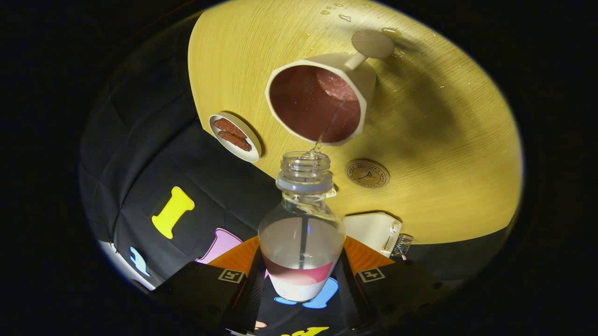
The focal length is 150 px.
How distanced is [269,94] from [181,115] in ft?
2.894

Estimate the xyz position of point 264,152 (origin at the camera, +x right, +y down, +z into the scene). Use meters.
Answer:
(-0.118, -0.078, 0.462)

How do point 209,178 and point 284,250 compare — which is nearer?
point 284,250

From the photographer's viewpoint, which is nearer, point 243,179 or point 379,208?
point 379,208

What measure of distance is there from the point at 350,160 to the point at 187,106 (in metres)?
0.912

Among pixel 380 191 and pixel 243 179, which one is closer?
pixel 380 191

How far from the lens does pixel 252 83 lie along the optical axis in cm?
22.6

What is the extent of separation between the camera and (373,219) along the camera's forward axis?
14.83 inches

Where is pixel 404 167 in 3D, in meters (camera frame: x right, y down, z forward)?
(0.185, -0.013, 0.231)

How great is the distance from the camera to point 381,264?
73 mm

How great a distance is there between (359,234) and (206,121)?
0.667 metres

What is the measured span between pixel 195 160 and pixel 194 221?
1.174ft

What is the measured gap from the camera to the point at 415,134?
16.7 centimetres

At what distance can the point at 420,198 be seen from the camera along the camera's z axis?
276 mm

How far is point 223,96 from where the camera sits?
0.294 metres

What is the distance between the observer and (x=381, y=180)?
0.289m

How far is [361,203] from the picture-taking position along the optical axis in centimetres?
44.8
